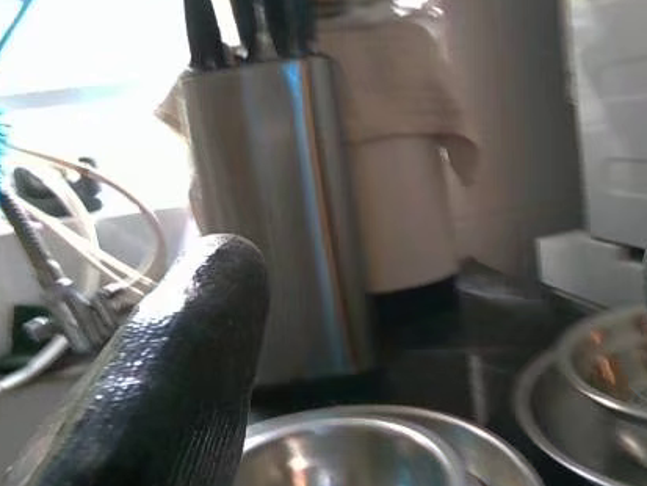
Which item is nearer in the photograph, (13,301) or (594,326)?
(594,326)

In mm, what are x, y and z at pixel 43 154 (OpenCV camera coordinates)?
(-232, -74, 542)

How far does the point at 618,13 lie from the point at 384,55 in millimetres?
208

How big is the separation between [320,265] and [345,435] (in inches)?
6.84

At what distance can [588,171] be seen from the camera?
23.21 inches

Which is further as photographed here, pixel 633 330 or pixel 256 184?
pixel 256 184

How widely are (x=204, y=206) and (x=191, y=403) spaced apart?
411 mm

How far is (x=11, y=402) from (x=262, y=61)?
397 mm

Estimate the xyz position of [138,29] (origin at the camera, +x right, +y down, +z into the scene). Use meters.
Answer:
(-0.197, -0.230, 0.682)

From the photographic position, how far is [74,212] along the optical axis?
0.65 metres

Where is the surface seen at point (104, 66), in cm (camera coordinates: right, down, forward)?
(-23.0, -18.7, 67.8)

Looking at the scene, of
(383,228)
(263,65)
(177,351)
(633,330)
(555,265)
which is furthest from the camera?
(555,265)

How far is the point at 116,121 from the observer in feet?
2.23

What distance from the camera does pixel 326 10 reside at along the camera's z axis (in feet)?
1.74

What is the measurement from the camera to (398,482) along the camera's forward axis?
10.56 inches

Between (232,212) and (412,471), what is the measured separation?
245mm

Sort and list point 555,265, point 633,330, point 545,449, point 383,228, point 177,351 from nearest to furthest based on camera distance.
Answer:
1. point 177,351
2. point 545,449
3. point 633,330
4. point 383,228
5. point 555,265

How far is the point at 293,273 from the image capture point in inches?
17.85

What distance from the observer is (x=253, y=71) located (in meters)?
0.44

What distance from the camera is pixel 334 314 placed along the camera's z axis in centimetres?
45.9

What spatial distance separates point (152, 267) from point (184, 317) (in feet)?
1.61

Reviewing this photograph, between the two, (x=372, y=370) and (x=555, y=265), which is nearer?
(x=372, y=370)

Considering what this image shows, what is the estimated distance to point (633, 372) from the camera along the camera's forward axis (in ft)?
1.07
